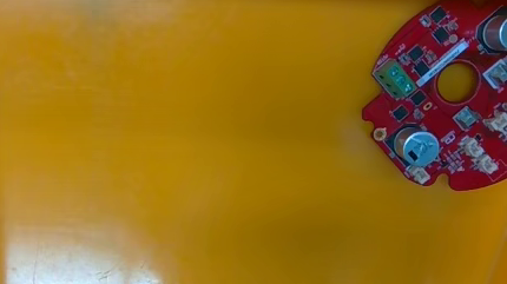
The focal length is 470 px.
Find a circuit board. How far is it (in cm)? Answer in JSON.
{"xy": [409, 117], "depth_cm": 22.0}
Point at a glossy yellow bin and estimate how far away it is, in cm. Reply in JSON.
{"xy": [147, 110], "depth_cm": 22.3}
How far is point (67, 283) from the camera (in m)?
0.257
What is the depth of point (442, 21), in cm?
21.0
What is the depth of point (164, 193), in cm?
23.9
